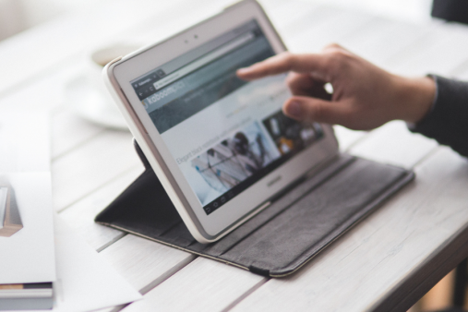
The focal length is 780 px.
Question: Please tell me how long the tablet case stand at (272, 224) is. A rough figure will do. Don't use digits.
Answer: Eleven inches.

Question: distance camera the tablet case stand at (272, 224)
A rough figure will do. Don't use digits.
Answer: Twenty-six inches.

